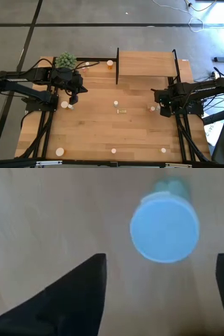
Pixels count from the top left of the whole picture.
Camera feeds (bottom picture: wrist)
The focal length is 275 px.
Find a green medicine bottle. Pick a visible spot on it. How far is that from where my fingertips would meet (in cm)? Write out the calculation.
Where the fingertips would meet: at (165, 267), depth ≈ 10.9 cm
Green medicine bottle: at (163, 227), depth ≈ 10.1 cm
Forward = object depth − fingertip depth = 10.1 − 10.9 = -0.8 cm
Right of the fingertips ≈ -0.1 cm
Down from the fingertips ≈ -1.6 cm
Total distance = √(forward² + right² + down²) = √((-0.8)² + (-0.1)² + (-1.6)²) = 1.8 cm
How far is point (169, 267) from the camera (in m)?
0.17
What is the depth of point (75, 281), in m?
0.08
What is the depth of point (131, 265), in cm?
17.8
